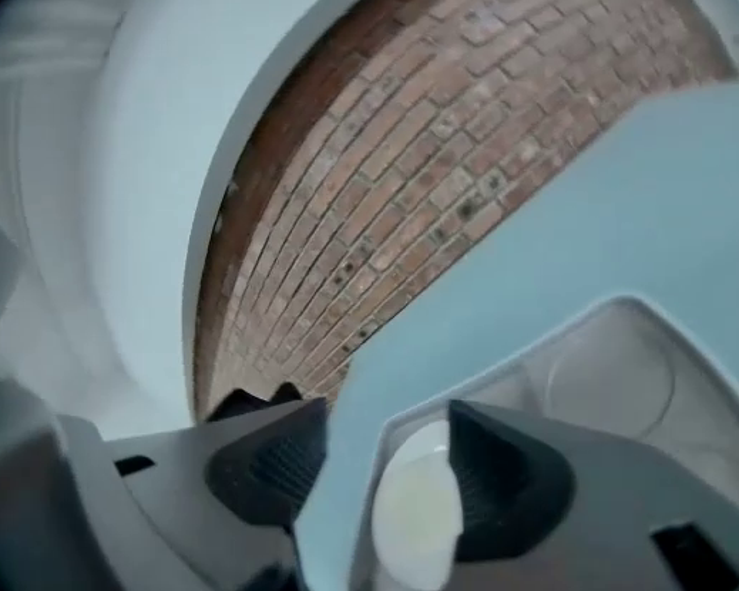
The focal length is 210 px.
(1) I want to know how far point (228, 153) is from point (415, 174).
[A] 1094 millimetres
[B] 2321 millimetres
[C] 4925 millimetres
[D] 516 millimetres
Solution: [D] 516 millimetres
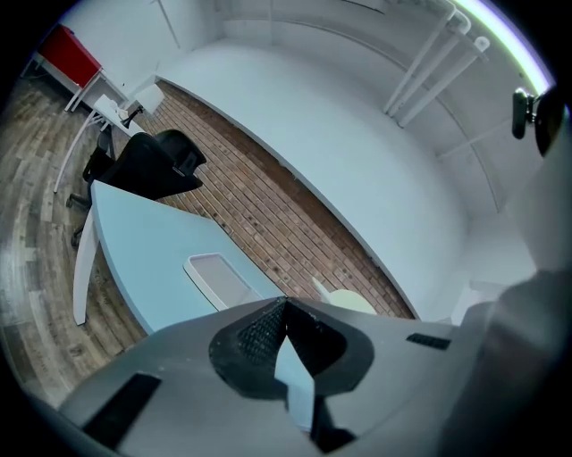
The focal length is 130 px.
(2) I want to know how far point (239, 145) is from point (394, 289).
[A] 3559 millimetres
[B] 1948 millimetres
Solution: [B] 1948 millimetres
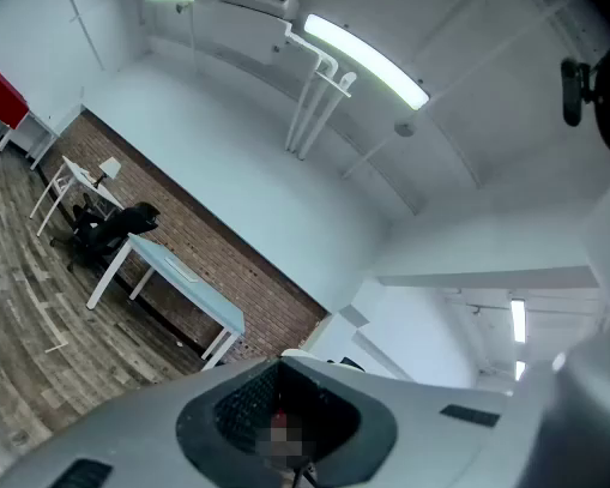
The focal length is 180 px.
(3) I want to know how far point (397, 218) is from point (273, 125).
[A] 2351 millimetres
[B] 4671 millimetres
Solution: [A] 2351 millimetres
